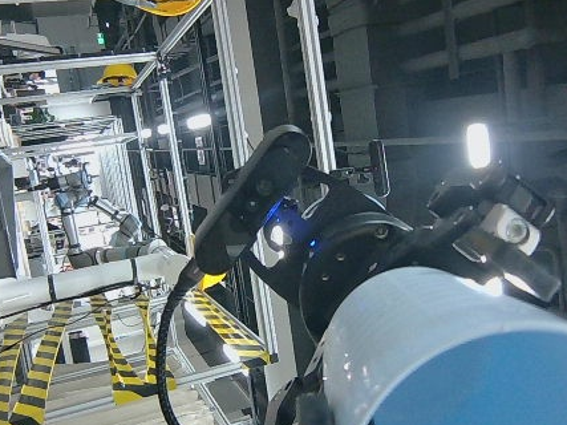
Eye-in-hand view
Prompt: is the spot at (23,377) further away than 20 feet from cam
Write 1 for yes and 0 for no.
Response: 0

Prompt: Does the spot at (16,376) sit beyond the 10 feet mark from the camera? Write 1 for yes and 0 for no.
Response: 0

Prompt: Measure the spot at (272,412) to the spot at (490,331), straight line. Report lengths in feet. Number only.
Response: 0.5

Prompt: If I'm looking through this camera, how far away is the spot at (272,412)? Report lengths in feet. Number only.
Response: 0.9

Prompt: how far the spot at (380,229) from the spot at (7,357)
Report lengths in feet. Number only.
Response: 7.1

